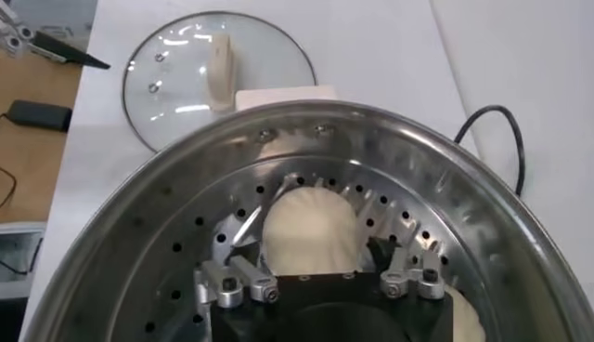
Depth of the spot at (243, 306) from the viewer (centimetres)?
Answer: 14.2 cm from the camera.
how far the spot at (122, 282) from the spot at (426, 308)
Answer in centimetres.
Answer: roughly 18.2 cm
How far is the spot at (497, 248) from me, looking through this camera (centimetres)?
Answer: 20.9 cm or so.
Compare the spot at (322, 36) with the spot at (426, 308): which one is closer to the camera?
Answer: Should be the spot at (426, 308).
What's the depth to the spot at (122, 282) (centimetres)?
Answer: Estimated at 19.6 cm.
Identify whichever of the spot at (84, 71) and the spot at (481, 232) lies farther from the camera.
Answer: The spot at (84, 71) is the farther one.
